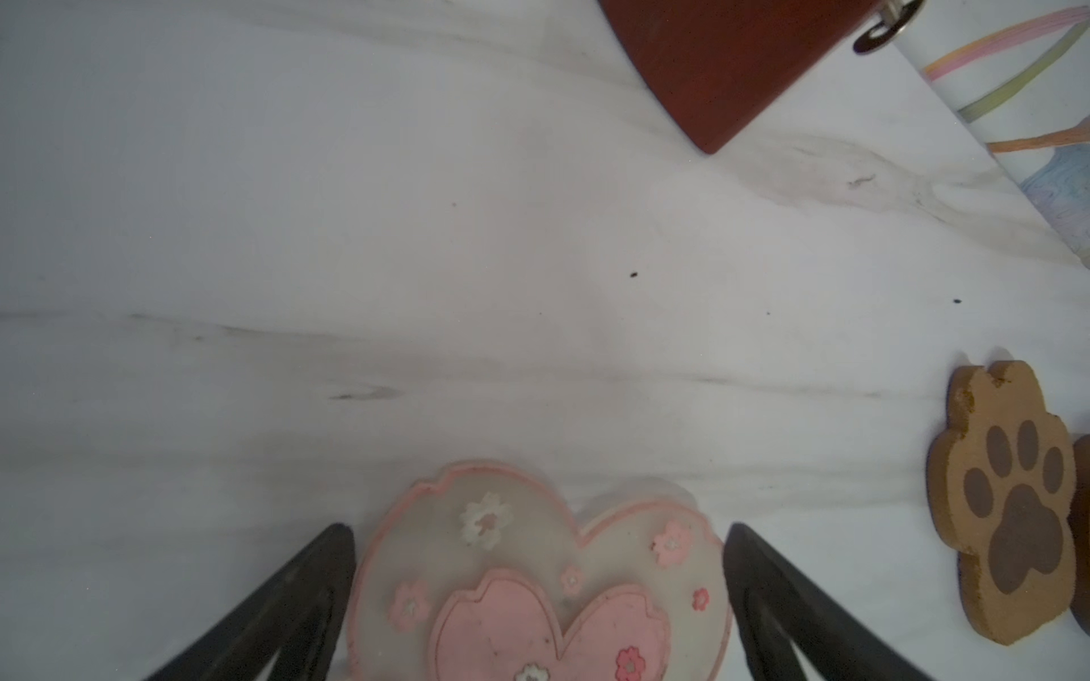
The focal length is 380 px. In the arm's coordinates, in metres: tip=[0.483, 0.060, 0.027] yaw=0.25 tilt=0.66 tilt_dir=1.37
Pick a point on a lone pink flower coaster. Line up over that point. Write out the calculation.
Lone pink flower coaster: pixel (531, 595)
Going straight down, the gripper lands at: (515, 524)
Error right in the image ≈ 0.005 m
Error up in the image ≈ -0.019 m
Image right, in the arm's axes = (cos(yaw), sin(yaw)) = (cos(0.25), sin(0.25)) = (0.969, 0.247)
Image up, in the arm's axes = (-sin(yaw), cos(yaw)) = (-0.247, 0.969)
Move = error right × image right + error up × image up = 0.005 × (0.969, 0.247) + (-0.019) × (-0.247, 0.969) = (0.010, -0.017) m
New position = tip + move = (0.483, 0.060) + (0.010, -0.017) = (0.493, 0.043) m
Distance to move = √(0.010² + (-0.017)²) = 0.01972 m
Already lined up (within 0.02 m)? 0.01972 < 0.02, so yes
